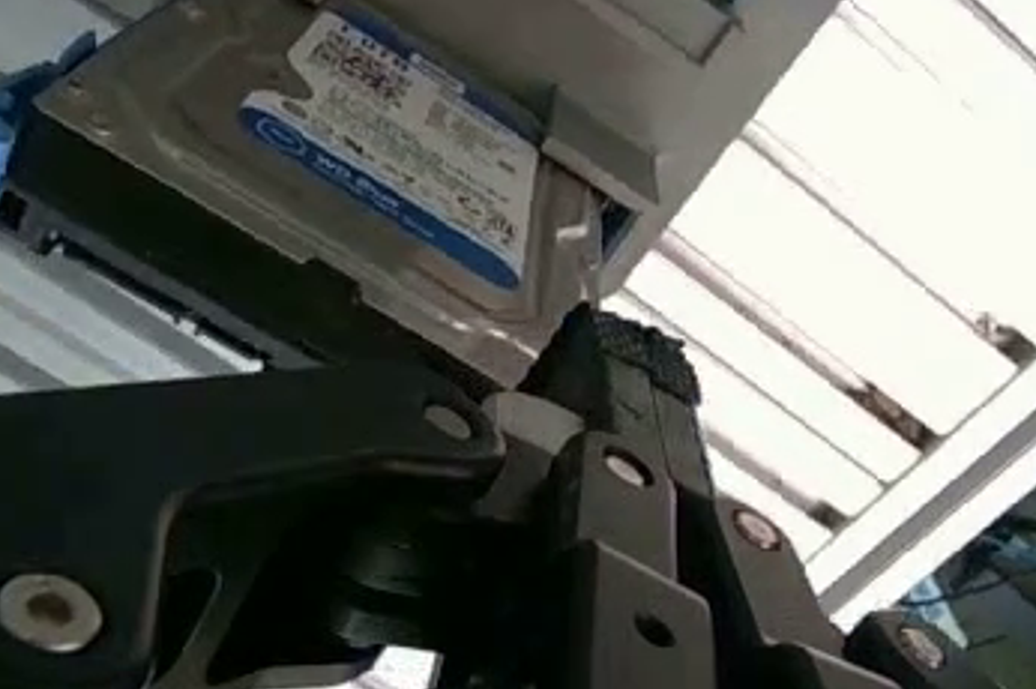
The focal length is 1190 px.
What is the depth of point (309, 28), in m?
0.259
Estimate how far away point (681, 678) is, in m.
0.089
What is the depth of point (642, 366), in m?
0.156
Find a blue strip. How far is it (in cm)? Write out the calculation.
Location: (259, 124)
Edges: (239, 111), (517, 283)
Size in pixels = √((517 - 239)² + (283 - 111)²) = 327 px
True size ≈ 5.8 cm
Depth = focal length · true size / size in pixels = 1190 · 5.8 / 327 = 21.1 cm
